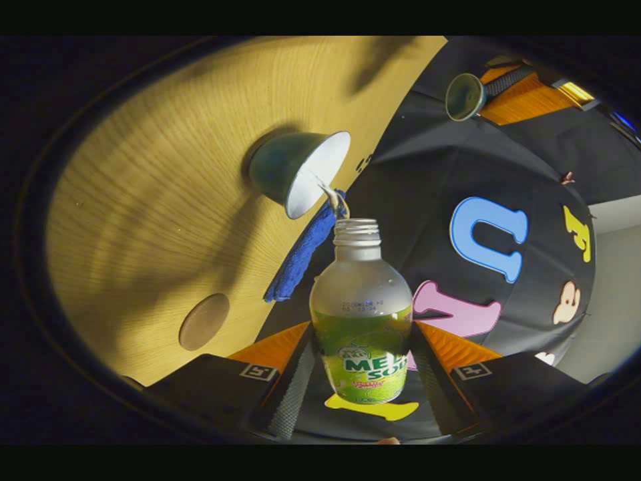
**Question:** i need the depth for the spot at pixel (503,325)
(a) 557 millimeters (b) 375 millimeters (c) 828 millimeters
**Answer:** b

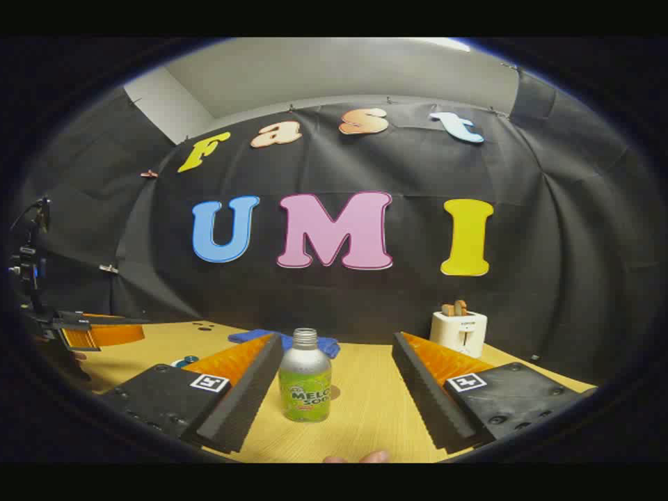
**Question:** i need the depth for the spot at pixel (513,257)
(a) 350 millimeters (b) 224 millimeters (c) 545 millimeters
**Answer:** c

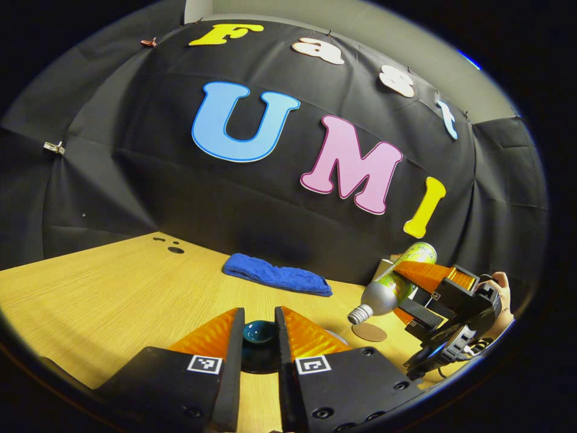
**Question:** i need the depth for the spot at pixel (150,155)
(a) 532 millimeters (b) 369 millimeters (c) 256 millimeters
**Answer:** a

